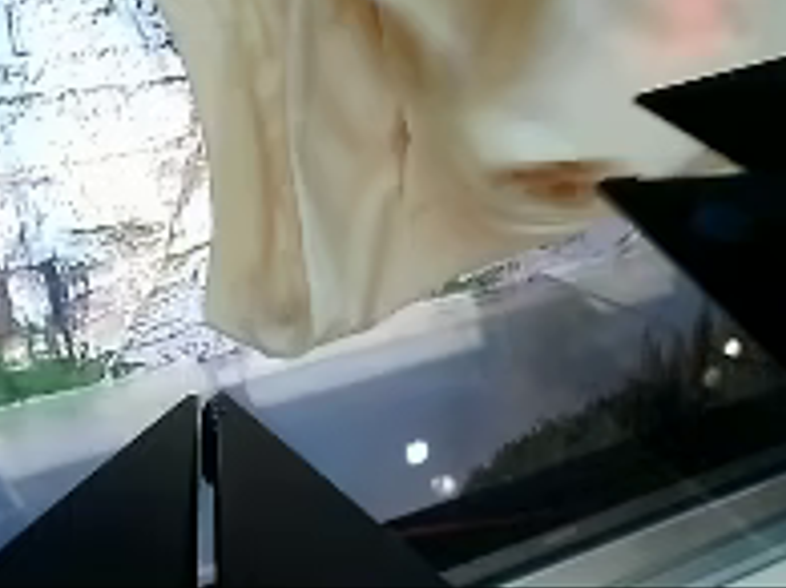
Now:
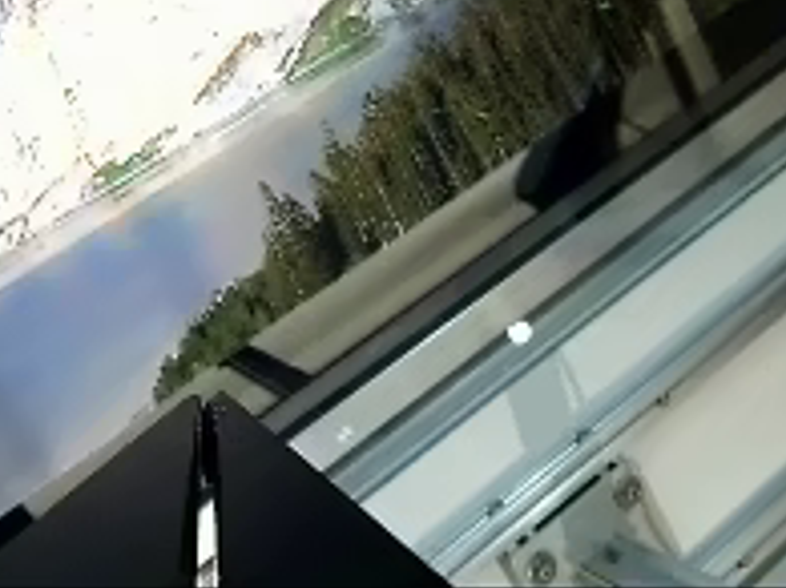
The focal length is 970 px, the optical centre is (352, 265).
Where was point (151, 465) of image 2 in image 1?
on the gripper
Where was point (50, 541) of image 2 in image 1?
on the gripper
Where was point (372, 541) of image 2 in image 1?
on the gripper
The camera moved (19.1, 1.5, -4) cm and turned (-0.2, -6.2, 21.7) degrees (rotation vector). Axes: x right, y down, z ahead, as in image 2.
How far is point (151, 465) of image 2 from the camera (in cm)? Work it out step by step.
In image 1: it moves with the camera, so can't triangulate
Depth by eye ≈ 12.9 cm
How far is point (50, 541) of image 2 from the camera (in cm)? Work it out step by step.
In image 1: it moves with the camera, so can't triangulate
Depth by eye ≈ 10.6 cm
